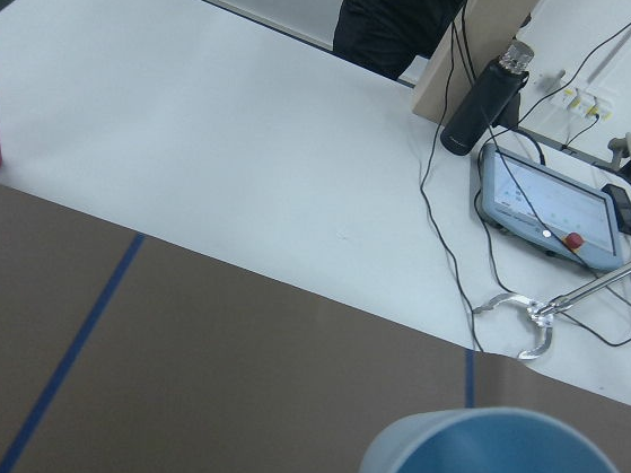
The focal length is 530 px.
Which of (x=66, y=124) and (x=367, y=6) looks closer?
(x=66, y=124)

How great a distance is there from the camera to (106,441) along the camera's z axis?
427 millimetres

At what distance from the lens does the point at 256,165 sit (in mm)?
838

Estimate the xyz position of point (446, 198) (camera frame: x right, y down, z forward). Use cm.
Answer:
(23.8, -7.0, 95.0)

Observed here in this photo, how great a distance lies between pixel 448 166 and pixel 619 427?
55.2 centimetres

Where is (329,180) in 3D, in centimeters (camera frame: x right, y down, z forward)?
(2.3, -9.3, 87.3)

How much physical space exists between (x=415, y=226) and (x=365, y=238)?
4.36 inches

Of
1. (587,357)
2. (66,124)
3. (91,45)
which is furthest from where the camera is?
(91,45)

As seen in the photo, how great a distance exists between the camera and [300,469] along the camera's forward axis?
465 mm

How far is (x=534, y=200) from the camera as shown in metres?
0.99

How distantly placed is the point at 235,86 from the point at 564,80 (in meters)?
1.94

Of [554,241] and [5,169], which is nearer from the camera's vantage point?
[5,169]

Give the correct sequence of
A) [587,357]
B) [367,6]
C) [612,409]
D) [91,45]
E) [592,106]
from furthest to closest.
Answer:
1. [592,106]
2. [367,6]
3. [91,45]
4. [587,357]
5. [612,409]

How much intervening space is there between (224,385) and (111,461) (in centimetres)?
11.3

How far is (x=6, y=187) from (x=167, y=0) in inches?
25.49

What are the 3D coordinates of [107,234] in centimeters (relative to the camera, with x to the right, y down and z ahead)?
(-21.4, -0.2, 54.8)

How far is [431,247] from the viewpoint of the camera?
33.73 inches

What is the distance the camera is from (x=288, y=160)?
869 mm

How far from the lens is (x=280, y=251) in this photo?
0.74 meters

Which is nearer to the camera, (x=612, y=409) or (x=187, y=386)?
(x=187, y=386)

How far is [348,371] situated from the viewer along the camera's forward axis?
54.1 centimetres

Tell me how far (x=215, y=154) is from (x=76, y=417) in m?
0.48

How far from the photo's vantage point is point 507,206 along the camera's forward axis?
949mm
